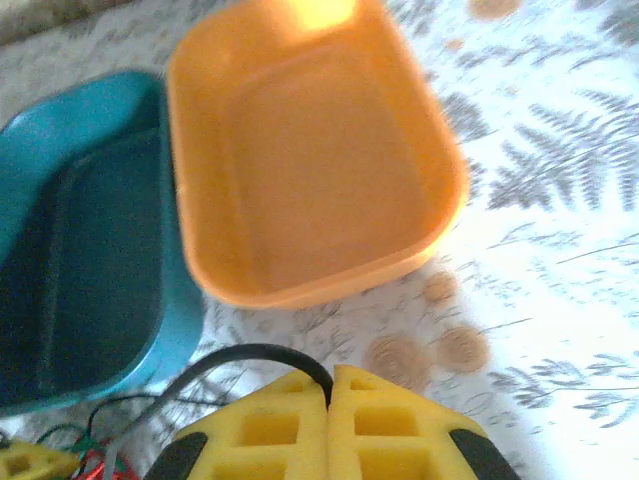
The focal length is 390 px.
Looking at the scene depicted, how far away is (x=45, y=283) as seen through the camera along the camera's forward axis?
317 millimetres

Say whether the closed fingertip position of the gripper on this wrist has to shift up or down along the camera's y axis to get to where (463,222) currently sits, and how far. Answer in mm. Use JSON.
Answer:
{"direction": "up", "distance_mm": 47}

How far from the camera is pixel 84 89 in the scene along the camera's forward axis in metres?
0.31

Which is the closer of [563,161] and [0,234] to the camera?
[563,161]

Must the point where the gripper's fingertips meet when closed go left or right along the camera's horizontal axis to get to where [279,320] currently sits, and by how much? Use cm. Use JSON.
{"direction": "left", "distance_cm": 3.1}

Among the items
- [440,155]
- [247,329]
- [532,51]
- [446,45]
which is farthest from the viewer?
[446,45]

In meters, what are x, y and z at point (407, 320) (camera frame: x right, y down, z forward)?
(0.053, 0.050, 0.243)

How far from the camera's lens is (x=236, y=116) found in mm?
338

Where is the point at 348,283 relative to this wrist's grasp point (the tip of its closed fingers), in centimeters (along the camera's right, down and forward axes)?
(1.3, -1.3, 11.1)

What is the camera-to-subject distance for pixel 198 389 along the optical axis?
0.852 ft

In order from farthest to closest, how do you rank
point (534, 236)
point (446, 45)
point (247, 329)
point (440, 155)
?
point (446, 45) > point (247, 329) > point (534, 236) > point (440, 155)

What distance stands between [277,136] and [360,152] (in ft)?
0.24

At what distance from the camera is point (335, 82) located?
12.83 inches

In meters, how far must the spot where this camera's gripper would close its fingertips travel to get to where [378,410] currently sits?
0.02

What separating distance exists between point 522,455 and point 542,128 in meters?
0.21

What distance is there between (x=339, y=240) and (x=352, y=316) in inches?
2.07

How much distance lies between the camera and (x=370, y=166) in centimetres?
28.7

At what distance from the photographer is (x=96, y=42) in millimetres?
446

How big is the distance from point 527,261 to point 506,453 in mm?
110

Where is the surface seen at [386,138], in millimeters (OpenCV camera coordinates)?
(49, -76, 293)

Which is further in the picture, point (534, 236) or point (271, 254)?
point (271, 254)

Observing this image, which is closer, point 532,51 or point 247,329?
point 247,329

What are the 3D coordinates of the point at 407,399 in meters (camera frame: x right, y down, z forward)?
(0.016, 0.030, 0.073)

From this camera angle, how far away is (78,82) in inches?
16.73

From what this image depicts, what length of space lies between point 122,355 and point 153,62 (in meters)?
0.30

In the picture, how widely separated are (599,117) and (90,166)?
16.42 inches

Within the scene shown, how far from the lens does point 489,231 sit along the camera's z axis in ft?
0.83
